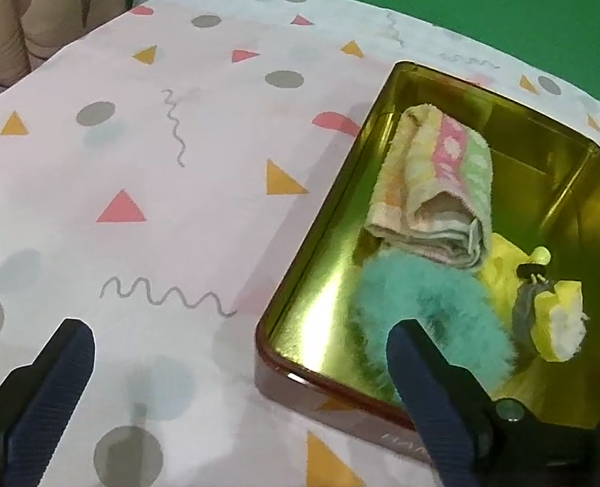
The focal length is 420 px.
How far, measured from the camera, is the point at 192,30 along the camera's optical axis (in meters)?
0.368

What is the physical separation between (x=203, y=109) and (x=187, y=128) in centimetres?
2.5

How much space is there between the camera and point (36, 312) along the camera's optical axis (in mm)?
181

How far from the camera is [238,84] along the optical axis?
1.029ft

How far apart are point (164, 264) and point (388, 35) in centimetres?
33.9

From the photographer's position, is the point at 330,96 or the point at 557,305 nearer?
the point at 557,305

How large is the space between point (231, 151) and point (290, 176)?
4.3cm

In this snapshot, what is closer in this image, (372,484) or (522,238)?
(372,484)

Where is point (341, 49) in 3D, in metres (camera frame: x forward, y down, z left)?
(0.366, -0.182, -0.043)

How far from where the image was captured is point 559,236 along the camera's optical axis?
260 mm

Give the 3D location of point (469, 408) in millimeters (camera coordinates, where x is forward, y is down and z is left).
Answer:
(79, 35, -37)

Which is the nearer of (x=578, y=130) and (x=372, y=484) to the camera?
(x=372, y=484)

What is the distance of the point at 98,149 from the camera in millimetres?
256

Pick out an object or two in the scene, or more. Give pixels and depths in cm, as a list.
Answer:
- counter [121, 171]: 24.7 cm
- gold tin [577, 185]: 27.3 cm
- teal scrunchie [420, 300]: 19.1 cm
- striped towel [437, 188]: 19.3 cm

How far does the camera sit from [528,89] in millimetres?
371

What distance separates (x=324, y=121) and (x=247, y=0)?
0.782ft

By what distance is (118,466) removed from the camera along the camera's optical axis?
5.97 inches

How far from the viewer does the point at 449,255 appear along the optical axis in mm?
206
